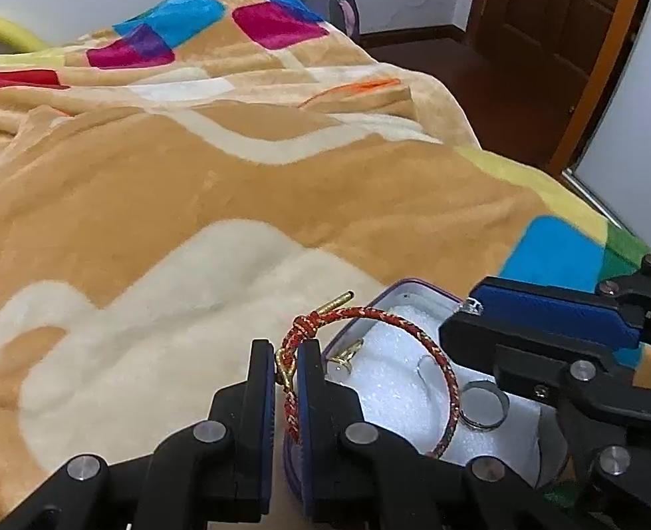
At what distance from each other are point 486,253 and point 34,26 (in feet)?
4.22

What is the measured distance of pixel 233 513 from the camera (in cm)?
6.8

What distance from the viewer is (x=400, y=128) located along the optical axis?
1.052ft

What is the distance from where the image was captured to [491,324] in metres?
0.11

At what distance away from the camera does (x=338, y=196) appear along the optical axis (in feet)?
0.75

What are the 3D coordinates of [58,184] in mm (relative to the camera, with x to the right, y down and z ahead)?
(-143, -43, 183)

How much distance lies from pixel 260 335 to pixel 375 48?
1.82 m

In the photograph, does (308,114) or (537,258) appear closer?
(537,258)

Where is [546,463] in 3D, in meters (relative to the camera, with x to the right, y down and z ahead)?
(0.082, 0.072, 0.121)

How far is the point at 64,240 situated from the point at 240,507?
165 millimetres

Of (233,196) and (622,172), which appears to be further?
(622,172)

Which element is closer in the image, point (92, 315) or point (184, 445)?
point (184, 445)

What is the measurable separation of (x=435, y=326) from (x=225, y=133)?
168mm

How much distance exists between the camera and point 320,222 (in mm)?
218

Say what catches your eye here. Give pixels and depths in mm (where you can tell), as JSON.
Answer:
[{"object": "silver ring", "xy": [484, 405]}, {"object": "open purple-rimmed tin", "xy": [411, 291], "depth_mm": 165}, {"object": "tan fleece blanket", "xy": [155, 194], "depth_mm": 196}]

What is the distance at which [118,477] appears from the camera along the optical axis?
0.211 feet

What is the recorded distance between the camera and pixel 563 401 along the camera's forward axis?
8.3 cm

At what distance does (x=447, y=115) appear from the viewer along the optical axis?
1.421 feet
